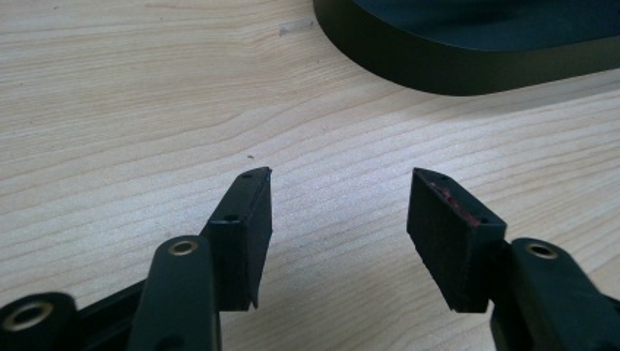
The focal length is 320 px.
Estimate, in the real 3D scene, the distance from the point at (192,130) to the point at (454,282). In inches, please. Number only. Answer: 4.8
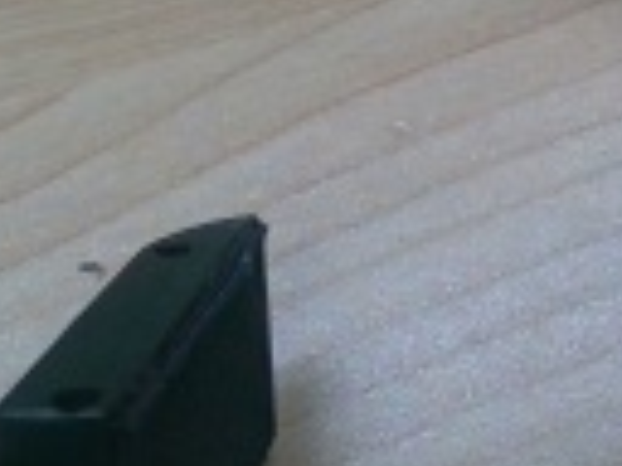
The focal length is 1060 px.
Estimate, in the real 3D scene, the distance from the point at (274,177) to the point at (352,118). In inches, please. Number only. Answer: 0.5
